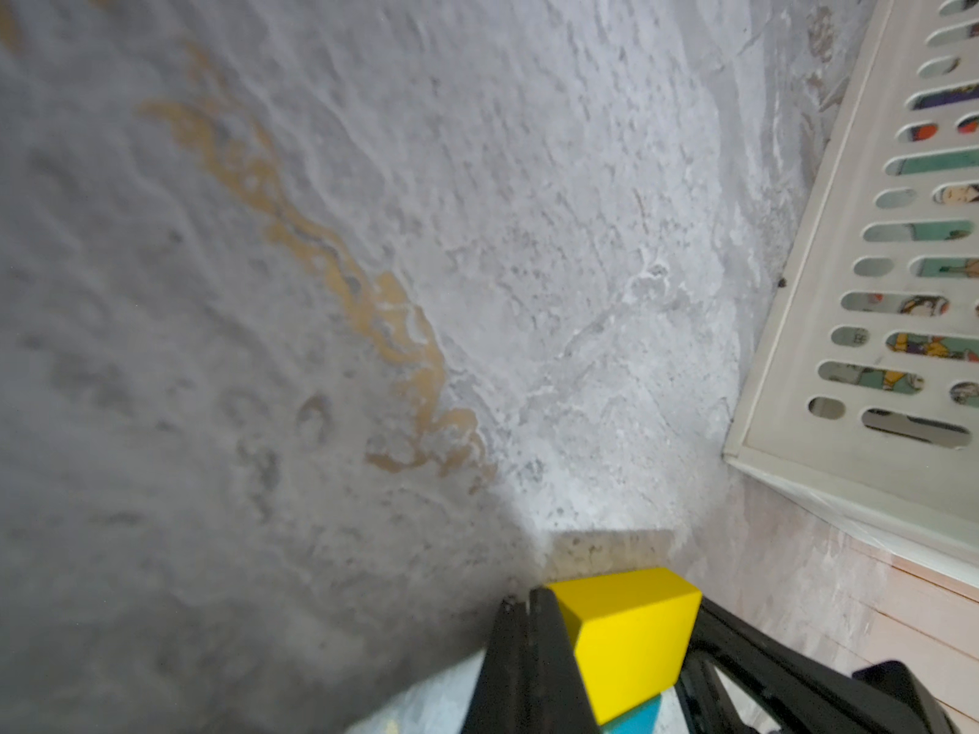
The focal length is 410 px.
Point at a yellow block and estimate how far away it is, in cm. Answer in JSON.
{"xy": [630, 615], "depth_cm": 10.4}
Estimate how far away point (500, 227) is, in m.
0.08
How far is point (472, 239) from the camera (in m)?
0.07
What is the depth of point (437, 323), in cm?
7.2
